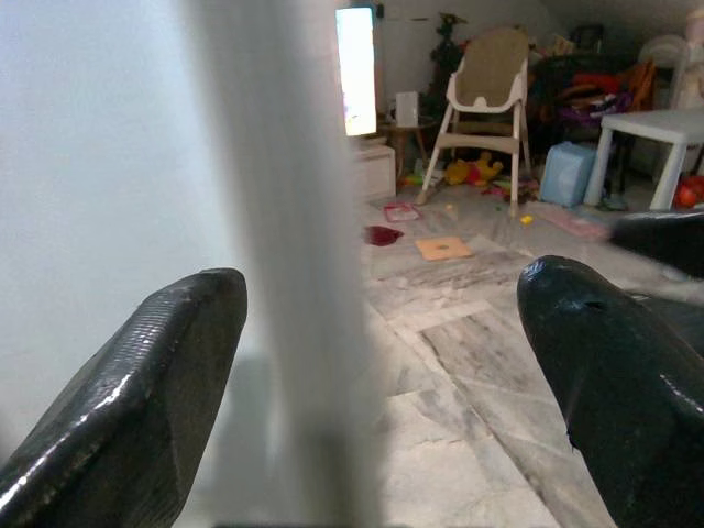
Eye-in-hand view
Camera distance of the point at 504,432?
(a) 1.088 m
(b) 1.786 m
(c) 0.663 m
(a)
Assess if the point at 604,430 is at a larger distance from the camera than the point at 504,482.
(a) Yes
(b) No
(b)
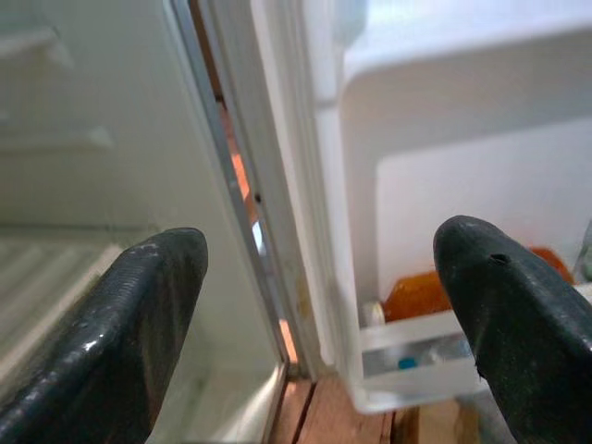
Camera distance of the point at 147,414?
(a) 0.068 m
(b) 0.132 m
(a)
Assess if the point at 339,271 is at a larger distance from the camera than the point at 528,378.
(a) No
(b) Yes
(b)
